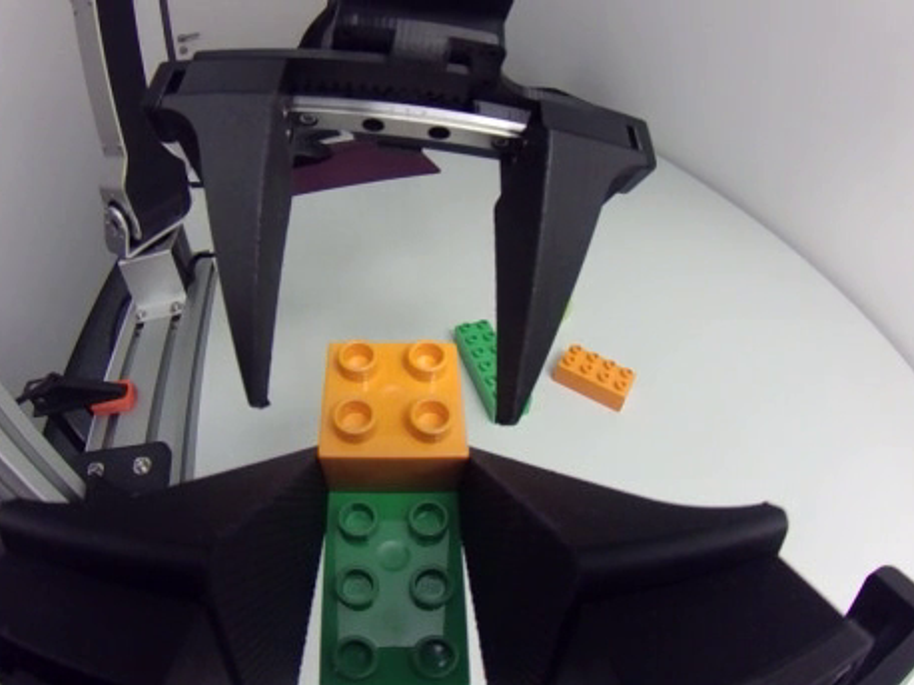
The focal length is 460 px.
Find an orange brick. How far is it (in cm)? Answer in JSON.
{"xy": [392, 420], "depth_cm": 10.1}
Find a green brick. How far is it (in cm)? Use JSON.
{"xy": [392, 646], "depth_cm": 8.2}
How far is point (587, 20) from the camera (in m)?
0.896
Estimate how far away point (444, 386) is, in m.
0.108
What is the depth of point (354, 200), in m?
0.647
